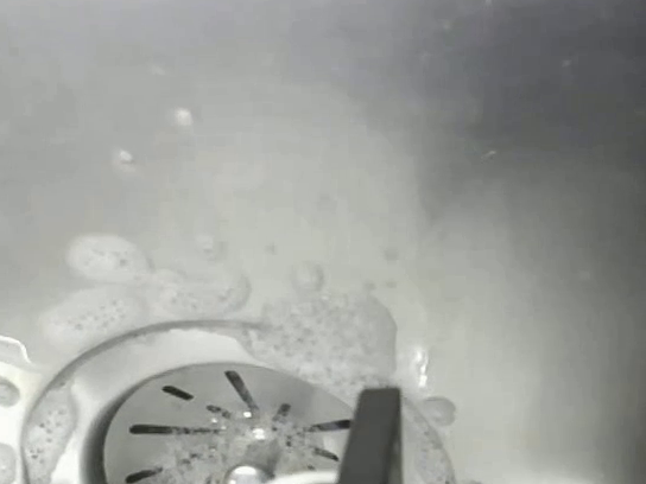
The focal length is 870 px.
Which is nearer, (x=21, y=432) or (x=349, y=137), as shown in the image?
(x=349, y=137)

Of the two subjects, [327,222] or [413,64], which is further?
[327,222]

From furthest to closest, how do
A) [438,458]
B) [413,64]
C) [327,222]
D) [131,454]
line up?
1. [131,454]
2. [438,458]
3. [327,222]
4. [413,64]

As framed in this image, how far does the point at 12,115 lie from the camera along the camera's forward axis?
197 millimetres

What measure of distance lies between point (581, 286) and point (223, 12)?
93 mm

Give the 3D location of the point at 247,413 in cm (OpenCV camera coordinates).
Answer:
(-1.9, 4.5, 23.1)

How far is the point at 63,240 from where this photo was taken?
20.9 cm

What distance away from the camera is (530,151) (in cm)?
17.7

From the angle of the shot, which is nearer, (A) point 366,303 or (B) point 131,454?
(A) point 366,303

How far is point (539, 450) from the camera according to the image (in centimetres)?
21.2

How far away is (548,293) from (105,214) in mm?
99

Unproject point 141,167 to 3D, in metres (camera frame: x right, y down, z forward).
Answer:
(-0.037, -0.015, 0.197)

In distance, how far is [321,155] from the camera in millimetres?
187

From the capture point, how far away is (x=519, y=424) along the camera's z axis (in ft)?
0.688

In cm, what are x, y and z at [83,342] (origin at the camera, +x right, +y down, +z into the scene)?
(-5.6, 2.5, 22.2)

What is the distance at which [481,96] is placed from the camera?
0.174m

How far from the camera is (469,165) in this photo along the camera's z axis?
18.1 cm

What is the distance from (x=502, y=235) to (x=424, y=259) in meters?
0.018

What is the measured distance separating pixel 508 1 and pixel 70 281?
118 millimetres

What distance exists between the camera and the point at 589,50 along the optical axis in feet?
0.540

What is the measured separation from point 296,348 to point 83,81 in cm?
7.4

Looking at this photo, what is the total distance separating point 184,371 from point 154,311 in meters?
0.020

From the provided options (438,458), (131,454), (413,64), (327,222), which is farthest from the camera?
(131,454)
